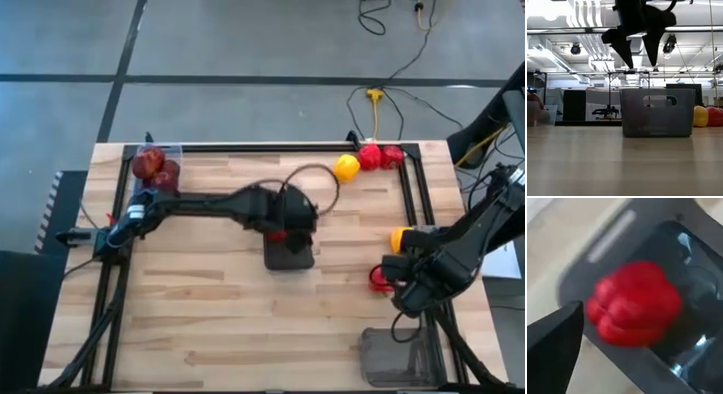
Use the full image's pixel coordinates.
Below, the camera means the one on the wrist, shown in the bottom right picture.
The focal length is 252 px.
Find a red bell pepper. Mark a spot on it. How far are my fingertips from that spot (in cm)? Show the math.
Where the fingertips would meet: pixel (663, 312), depth ~ 11.0 cm
Red bell pepper: pixel (634, 303), depth ~ 19.1 cm
Forward = object depth - fingertip depth = 19.1 - 11.0 = 8.1 cm
Right of the fingertips ~ -1.4 cm
Down from the fingertips ~ 0.8 cm
Distance = sqrt(forward**2 + right**2 + down**2) = sqrt(8.1**2 + (-1.4)**2 + 0.8**2) = 8.3 cm
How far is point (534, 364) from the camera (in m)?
0.066
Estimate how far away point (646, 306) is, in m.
0.193
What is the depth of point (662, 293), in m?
0.203
